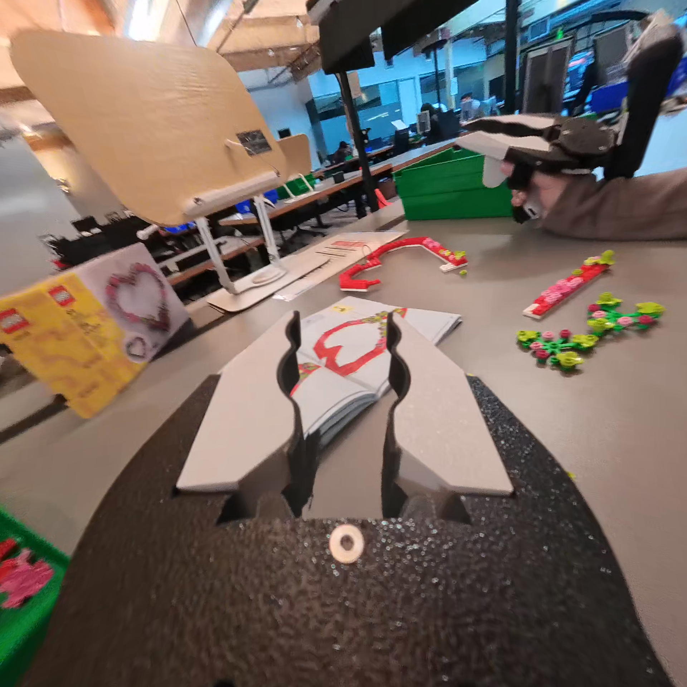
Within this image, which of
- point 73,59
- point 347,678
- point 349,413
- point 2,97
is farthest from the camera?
point 2,97

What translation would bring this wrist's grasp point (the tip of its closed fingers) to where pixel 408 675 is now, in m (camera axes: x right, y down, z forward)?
(0.008, 0.058, -0.115)

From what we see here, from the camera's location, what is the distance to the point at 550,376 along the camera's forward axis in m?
0.205

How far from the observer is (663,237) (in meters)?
0.302

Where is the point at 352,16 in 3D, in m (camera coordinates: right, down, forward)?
(0.016, -0.588, 0.519)

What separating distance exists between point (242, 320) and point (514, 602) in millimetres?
455

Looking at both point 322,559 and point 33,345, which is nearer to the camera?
point 322,559

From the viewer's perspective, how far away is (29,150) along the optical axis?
4.538 m

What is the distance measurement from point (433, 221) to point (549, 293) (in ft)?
1.278

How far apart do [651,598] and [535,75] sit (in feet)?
6.925

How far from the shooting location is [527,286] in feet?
1.000

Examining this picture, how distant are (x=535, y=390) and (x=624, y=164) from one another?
303 millimetres

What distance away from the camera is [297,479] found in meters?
0.186

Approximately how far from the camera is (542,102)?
148.8 cm

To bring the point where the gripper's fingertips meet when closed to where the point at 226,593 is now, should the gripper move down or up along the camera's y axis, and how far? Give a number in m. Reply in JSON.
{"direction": "down", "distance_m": 0.053}

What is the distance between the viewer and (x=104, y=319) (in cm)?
36.3

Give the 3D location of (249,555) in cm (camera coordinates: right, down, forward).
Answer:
(-1.6, 3.5, 4.8)

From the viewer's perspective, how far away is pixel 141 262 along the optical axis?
1.464 ft

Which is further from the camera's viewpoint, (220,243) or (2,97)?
(2,97)

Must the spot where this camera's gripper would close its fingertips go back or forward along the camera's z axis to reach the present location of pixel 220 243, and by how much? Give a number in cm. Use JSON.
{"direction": "forward", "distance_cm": 177.7}

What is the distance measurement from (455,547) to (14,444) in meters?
0.499

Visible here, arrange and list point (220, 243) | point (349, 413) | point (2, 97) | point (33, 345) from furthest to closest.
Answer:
point (2, 97) → point (220, 243) → point (33, 345) → point (349, 413)

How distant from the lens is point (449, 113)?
435.8cm

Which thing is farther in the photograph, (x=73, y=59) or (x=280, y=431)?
(x=73, y=59)

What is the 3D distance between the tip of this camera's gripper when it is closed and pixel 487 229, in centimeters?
43.8

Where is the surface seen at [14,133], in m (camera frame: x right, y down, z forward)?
(-4.981, -3.177, 4.364)

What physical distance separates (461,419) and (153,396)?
362 mm
